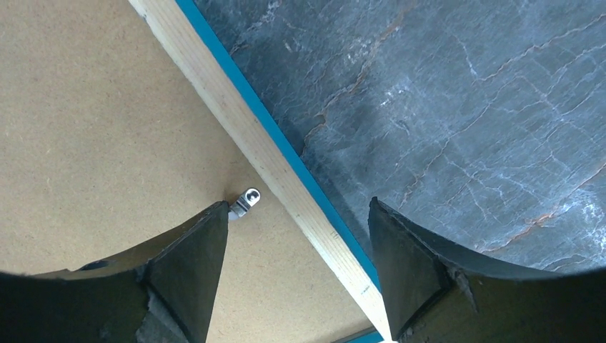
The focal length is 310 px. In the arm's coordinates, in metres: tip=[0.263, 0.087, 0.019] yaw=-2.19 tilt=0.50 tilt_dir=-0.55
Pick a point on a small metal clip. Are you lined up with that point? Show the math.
Small metal clip: at (249, 198)
Spot straight below the gripper: (298, 207)
Offset right in the picture ≈ -0.026 m
Offset up in the picture ≈ 0.001 m
Picture right, in the arm's axes = (cos(yaw), sin(yaw)) = (cos(-2.19), sin(-2.19)) = (-0.580, -0.814)
Picture up, in the arm's axes = (-sin(yaw), cos(yaw)) = (0.814, -0.580)
Move = offset right × picture right + offset up × picture up = -0.026 × (-0.580, -0.814) + 0.001 × (0.814, -0.580) = (0.016, 0.021) m
New position = tip + move = (0.263, 0.087) + (0.016, 0.021) = (0.279, 0.108) m
Length of the move = √(0.016² + 0.021²) = 0.026 m
Lined up (within 0.02 m)? 0.026 ≥ 0.02, so no
